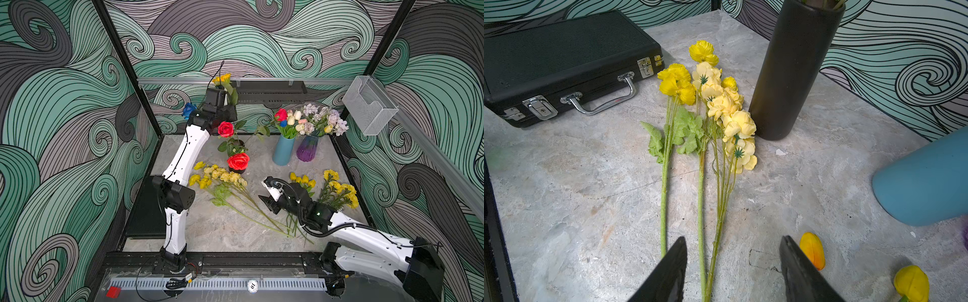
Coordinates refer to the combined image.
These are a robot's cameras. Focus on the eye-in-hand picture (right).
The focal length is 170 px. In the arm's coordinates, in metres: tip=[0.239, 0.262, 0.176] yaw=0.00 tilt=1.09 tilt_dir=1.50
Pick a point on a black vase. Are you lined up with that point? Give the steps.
Black vase: pixel (793, 78)
Where the gripper would land if lowered straight down: (716, 265)
Offset right in the image ≈ 0.096 m
Offset up in the image ≈ 0.212 m
Image right, in the arm's axes = (cos(yaw), sin(yaw)) = (cos(0.00), sin(0.00)) = (1.000, 0.000)
Image up, in the arm's axes = (-sin(yaw), cos(yaw)) = (0.000, 1.000)
Move = offset right * image right + offset up * image up = 0.096 * (1.000, 0.000) + 0.212 * (0.000, 1.000) = (0.096, 0.212) m
Goal = tip + move = (0.239, 0.262) + (0.096, 0.212) = (0.335, 0.474) m
Length of the move = sqrt(0.096^2 + 0.212^2) = 0.233 m
Lined up (within 0.02 m)? 0.233 >= 0.02, so no
